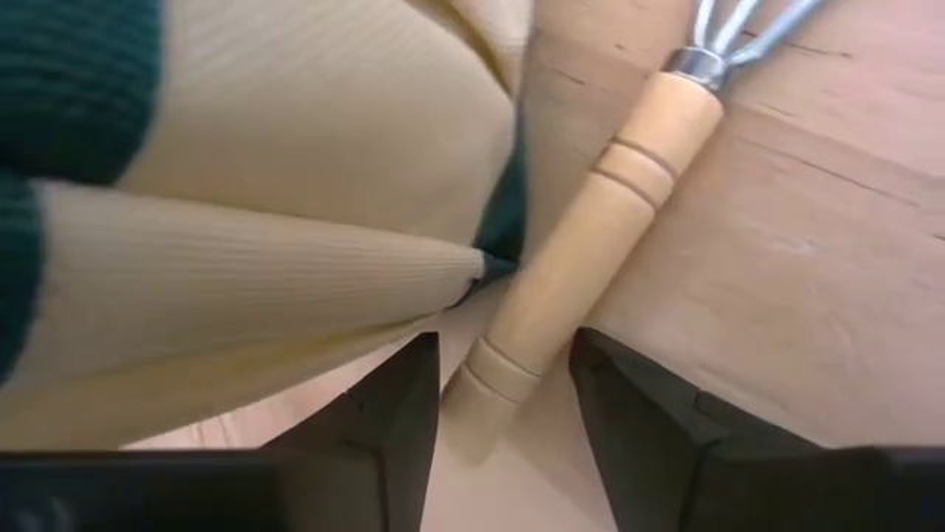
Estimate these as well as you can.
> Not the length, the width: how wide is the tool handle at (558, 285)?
~0.6 inches.
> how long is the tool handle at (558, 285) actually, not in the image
~3.3 inches.
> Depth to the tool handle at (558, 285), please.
~3.8 inches.
